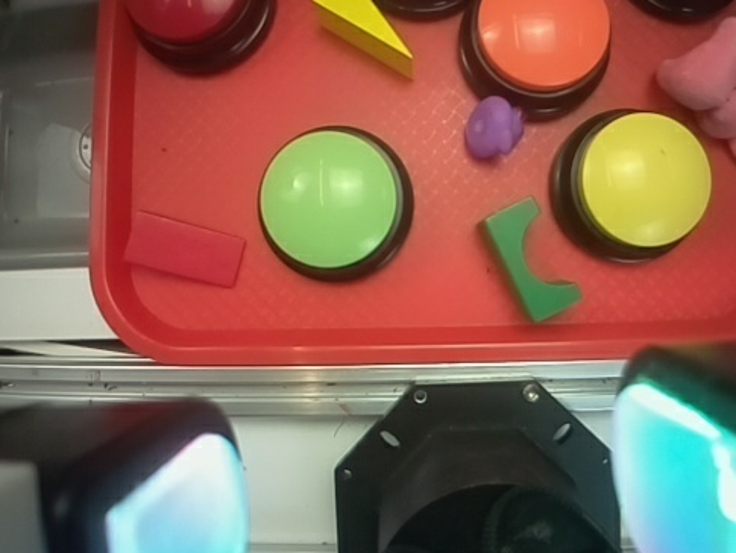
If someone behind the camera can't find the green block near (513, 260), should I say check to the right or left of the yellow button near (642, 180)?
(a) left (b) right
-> (a) left
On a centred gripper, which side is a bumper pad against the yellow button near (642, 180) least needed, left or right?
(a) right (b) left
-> (b) left
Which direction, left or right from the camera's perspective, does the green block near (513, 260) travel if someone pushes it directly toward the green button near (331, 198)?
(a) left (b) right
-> (a) left
